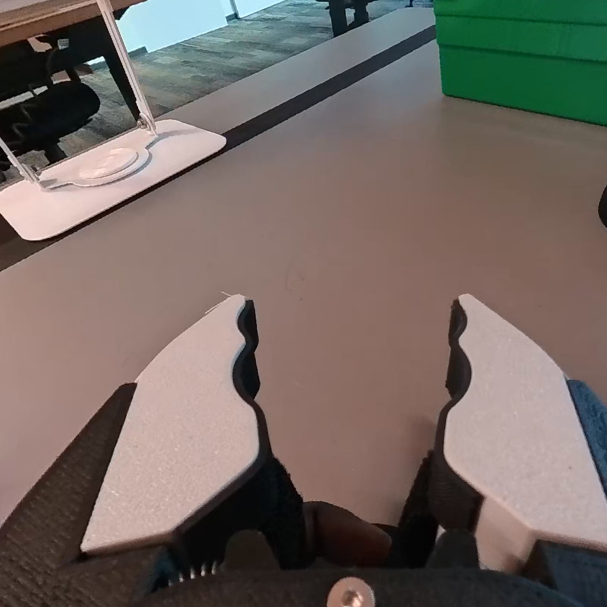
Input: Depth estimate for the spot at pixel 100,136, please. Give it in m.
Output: 2.923 metres
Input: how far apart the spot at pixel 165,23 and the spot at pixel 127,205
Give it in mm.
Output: 4818 millimetres
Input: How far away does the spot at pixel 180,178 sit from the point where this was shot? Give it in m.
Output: 0.444 metres
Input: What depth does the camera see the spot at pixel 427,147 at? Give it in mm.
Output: 383 millimetres
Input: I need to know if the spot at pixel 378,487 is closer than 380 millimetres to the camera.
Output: yes
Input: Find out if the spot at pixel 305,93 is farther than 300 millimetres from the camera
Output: yes
